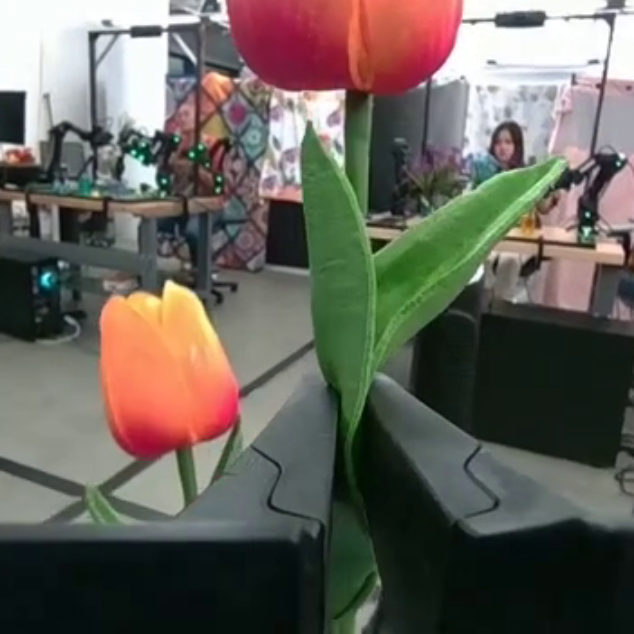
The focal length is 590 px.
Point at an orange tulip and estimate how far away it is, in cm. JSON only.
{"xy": [165, 369], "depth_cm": 14.8}
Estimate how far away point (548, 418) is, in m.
2.353
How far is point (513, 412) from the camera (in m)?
2.410
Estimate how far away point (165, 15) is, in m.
4.101
